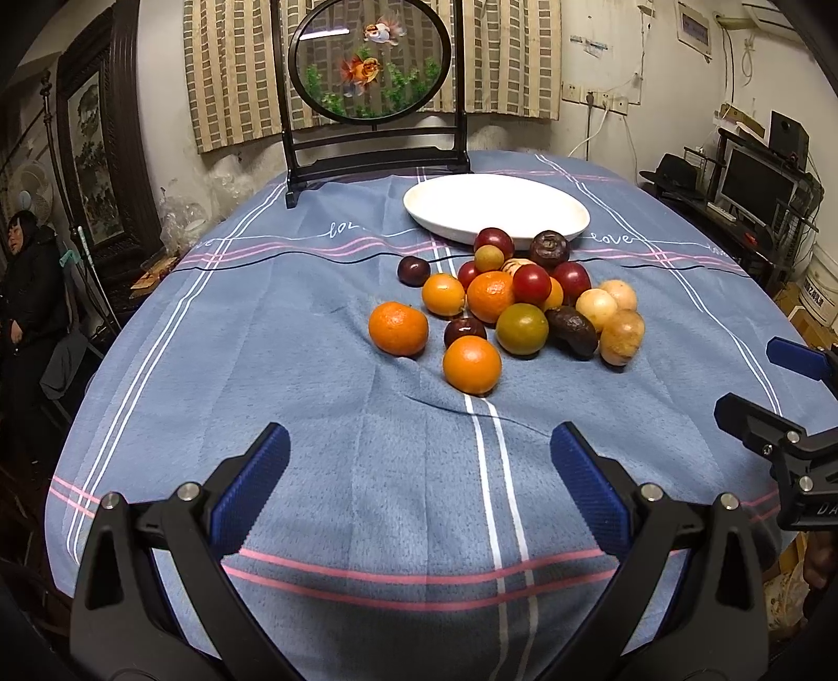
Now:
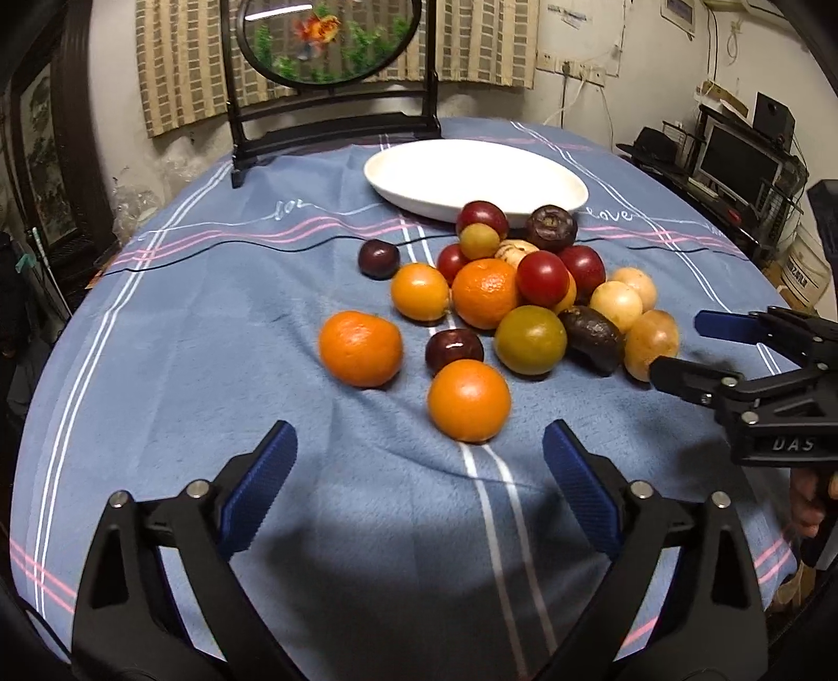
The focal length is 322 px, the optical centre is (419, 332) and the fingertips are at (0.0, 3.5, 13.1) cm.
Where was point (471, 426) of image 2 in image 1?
[471, 379]
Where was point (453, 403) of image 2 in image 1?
[459, 362]
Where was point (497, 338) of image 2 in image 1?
[497, 327]
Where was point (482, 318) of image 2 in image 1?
[487, 313]
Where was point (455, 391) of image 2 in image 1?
[460, 353]
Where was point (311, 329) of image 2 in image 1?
[361, 317]
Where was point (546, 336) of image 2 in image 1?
[530, 323]
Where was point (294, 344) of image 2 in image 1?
[348, 329]
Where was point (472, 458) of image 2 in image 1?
[470, 401]
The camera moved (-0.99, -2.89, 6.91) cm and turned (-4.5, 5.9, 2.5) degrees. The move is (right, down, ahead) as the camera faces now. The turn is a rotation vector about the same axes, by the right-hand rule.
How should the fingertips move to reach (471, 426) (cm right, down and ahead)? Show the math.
In image 1: (471, 379)
Lens distortion: small
With the camera's turn undone = (471, 379) rotated by (4.5, -5.9, -2.5) degrees = (439, 351)
Shift in y = 351 - 426 = -75 px
Pixels from centre = 351 - 332 = 19 px
Depth = (focal length * move down - pixels from centre * move ahead) / shift = (322 * (-2.89) - 19 * 6.91) / (-75) = (-930.58 - 131.29) / (-75) = -1061.87 / (-75) = 14.2 cm
Right of the camera ≈ 2.4 cm
Down from the camera ≈ 4.3 cm
Offset = (right, down, depth) - fingertips = (2.4, 4.3, 14.2) - (0.0, 3.5, 13.1) = (2.4, 0.8, 1.1) cm
Between the fingers? maybe
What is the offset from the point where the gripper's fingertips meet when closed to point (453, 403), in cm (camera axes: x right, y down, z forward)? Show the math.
In image 1: (459, 362)
Lens distortion: small
With the camera's turn undone = (459, 362) rotated by (4.5, -5.9, -2.5) degrees = (426, 335)
Shift in y = 335 - 403 = -68 px
Pixels from centre = 335 - 332 = 3 px
Depth = (focal length * move down - pixels from centre * move ahead) / shift = (322 * (-2.89) - 3 * 6.91) / (-68) = (-930.58 - 20.73) / (-68) = -951.31 / (-68) = 14.0 cm
Right of the camera = (x - centre x) * depth / focal length = (453 - 419) * 14.0 / 322 = 1.5 cm
Down from the camera = (y - centre y) * depth / focal length = (403 - 332) * 14.0 / 322 = 3.1 cm
Offset = (right, down, depth) - fingertips = (1.5, 3.1, 14.0) - (0.0, 3.5, 13.1) = (1.5, -0.4, 0.9) cm
Between the fingers? maybe
